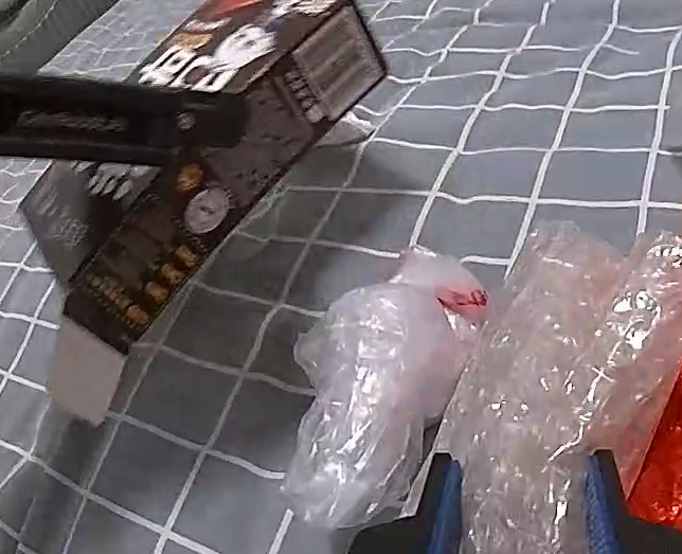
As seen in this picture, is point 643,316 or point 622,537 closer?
point 622,537

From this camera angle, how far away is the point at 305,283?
11.53 inches

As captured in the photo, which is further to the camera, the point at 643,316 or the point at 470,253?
the point at 470,253

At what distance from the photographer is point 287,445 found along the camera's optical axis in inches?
9.35

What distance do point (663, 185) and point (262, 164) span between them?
166 millimetres

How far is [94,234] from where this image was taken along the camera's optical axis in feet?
0.723

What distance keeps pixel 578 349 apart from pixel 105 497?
215 millimetres

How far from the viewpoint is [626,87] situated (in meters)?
0.314

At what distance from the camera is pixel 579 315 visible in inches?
4.16

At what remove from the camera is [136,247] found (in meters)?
0.223

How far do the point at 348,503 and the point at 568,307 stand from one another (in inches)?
3.83

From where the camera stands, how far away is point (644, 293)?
102 millimetres

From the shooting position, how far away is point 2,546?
0.266 meters

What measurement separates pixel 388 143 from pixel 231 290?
0.377 ft

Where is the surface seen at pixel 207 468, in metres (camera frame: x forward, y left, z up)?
(0.241, 0.054, -0.071)

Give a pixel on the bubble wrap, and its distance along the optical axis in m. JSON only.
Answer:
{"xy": [522, 472], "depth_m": 0.097}

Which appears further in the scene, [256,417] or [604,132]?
[604,132]

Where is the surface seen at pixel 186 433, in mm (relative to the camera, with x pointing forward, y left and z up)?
(256, 65, -61)
